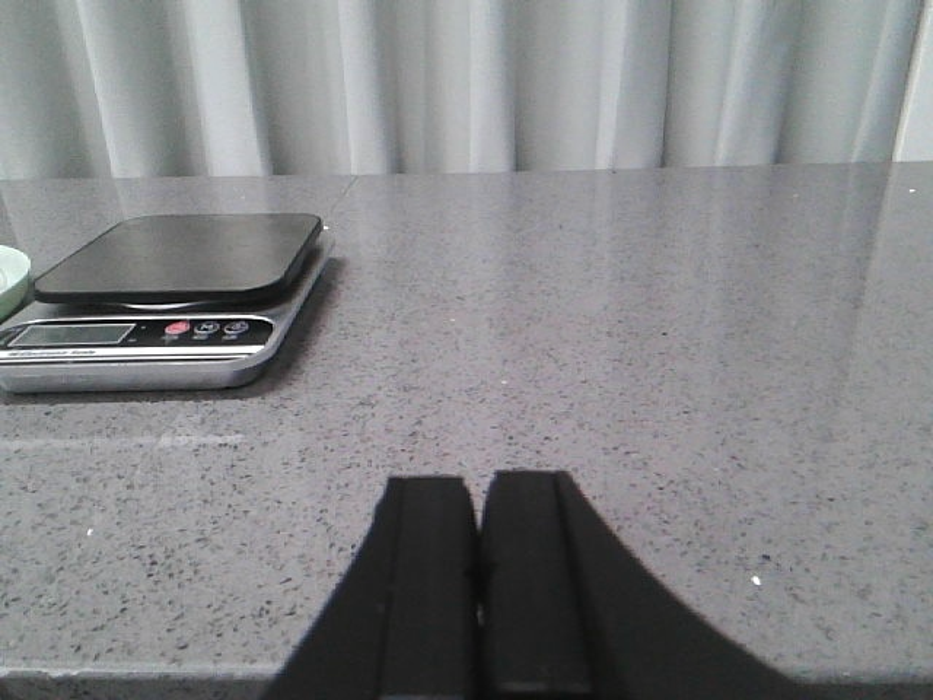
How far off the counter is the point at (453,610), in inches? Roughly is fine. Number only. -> 4
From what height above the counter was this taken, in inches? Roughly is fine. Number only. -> 7
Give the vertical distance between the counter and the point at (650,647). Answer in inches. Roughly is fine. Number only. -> 5
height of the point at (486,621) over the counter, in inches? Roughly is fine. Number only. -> 4
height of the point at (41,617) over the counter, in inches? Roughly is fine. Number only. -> 0
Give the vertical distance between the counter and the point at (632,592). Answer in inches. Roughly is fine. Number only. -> 4
